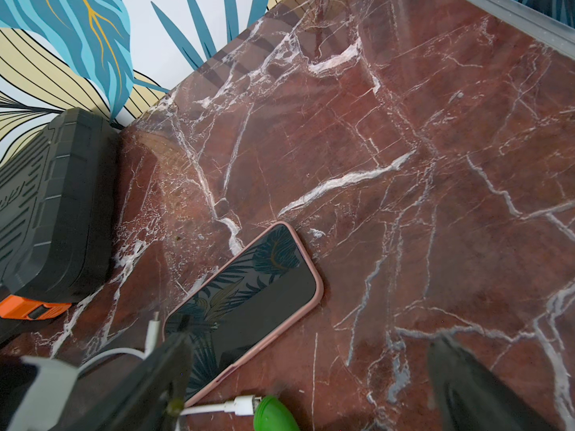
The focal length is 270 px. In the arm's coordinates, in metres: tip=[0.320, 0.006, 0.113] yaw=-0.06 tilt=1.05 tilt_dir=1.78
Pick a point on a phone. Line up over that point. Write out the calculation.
Phone: pixel (247, 302)
Going straight down, the gripper lands at: (376, 354)
Gap right in the image ≈ -0.098 m
Gap up in the image ≈ 0.035 m
Image right, in the arm's axes = (cos(yaw), sin(yaw)) = (cos(-0.06), sin(-0.06)) = (0.998, -0.060)
Image up, in the arm's axes = (-sin(yaw), cos(yaw)) = (0.060, 0.998)
Move = gap right × image right + gap up × image up = -0.098 × (0.998, -0.060) + 0.035 × (0.060, 0.998) = (-0.096, 0.041) m
Target = tip + move = (0.320, 0.006) + (-0.096, 0.041) = (0.224, 0.047) m
Distance to move = √((-0.096)² + 0.041²) = 0.104 m
Already lined up (within 0.02 m)? 0.104 ≥ 0.02, so no
